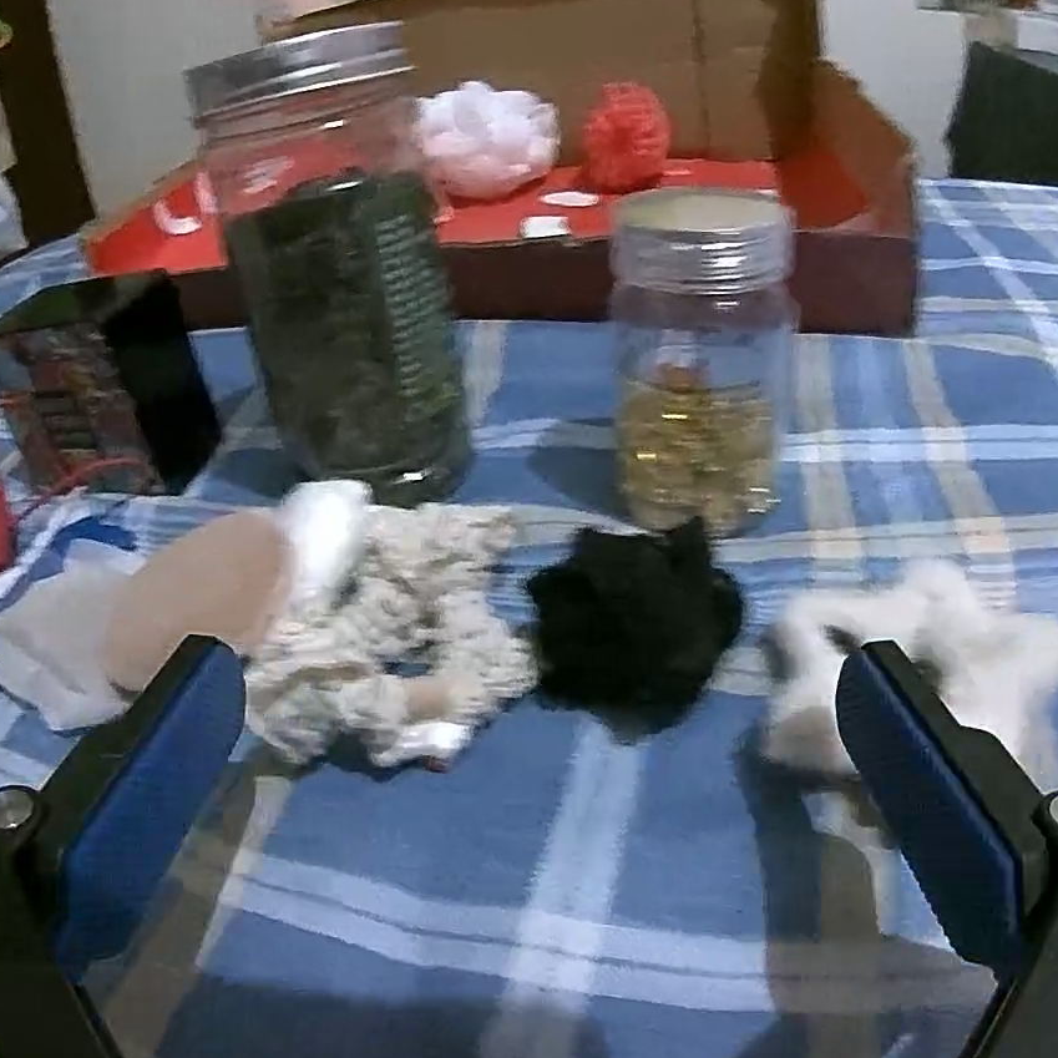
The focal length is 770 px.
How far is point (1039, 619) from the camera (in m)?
0.12
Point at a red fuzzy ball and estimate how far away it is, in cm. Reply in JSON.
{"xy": [628, 135], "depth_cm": 41.4}
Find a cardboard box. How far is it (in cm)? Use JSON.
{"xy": [718, 34], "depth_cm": 43.4}
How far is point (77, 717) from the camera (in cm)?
15.0
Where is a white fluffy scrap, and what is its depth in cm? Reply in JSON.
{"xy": [1002, 663], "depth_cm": 11.9}
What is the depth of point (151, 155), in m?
1.48
